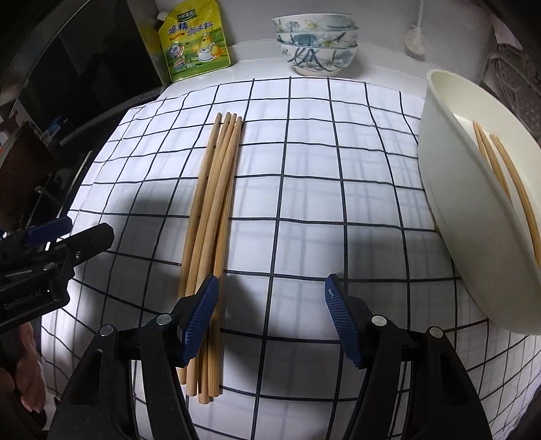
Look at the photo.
pixel (353, 237) distance from viewpoint (cm):
13.3
estimated 3D distance, the white checked cloth @ (304, 203) to pixel (168, 333) (cm):
11.9
the white checked cloth @ (304, 203) depth (from camera) (cm):
14.7
camera distance difference pixel (359, 203) vs pixel (203, 307) (cm):
5.1
pixel (427, 204) camera range (cm):
13.7
